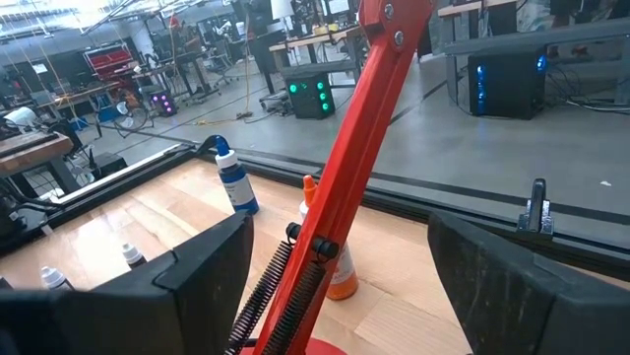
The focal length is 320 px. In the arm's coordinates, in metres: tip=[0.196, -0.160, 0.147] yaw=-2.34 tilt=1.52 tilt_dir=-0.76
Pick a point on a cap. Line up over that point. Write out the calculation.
Cap: at (132, 254)
Going straight down, the gripper lands: below the picture
Offset right in the picture ~ -0.270 m
Offset up in the picture ~ 0.221 m
Picture right, in the arm's axes = (cos(yaw), sin(yaw)) = (cos(-2.34), sin(-2.34)) = (-0.696, -0.718)
Picture up, in the arm's axes = (-sin(yaw), cos(yaw)) = (0.718, -0.696)
Move = offset right * picture right + offset up * picture up = -0.270 * (-0.696, -0.718) + 0.221 * (0.718, -0.696) = (0.347, 0.040) m
Goal = tip + move = (0.196, -0.160) + (0.347, 0.040) = (0.543, -0.120) m
Length of the move = sqrt(0.347**2 + 0.040**2) = 0.349 m
Lined up before the move (within 0.02 m)? 0.349 >= 0.02, so no
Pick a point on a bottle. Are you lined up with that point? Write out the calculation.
Bottle: at (232, 174)
Going straight down, the gripper lands: below the picture
Offset right in the picture ~ -0.144 m
Offset up in the picture ~ 0.302 m
Picture right, in the arm's axes = (cos(yaw), sin(yaw)) = (cos(-2.34), sin(-2.34)) = (-0.696, -0.718)
Picture up, in the arm's axes = (-sin(yaw), cos(yaw)) = (0.718, -0.696)
Move = offset right * picture right + offset up * picture up = -0.144 * (-0.696, -0.718) + 0.302 * (0.718, -0.696) = (0.317, -0.107) m
Goal = tip + move = (0.196, -0.160) + (0.317, -0.107) = (0.513, -0.267) m
Length of the move = sqrt(0.317**2 + (-0.107)**2) = 0.335 m
Lined up (within 0.02 m)? 0.335 >= 0.02, so no
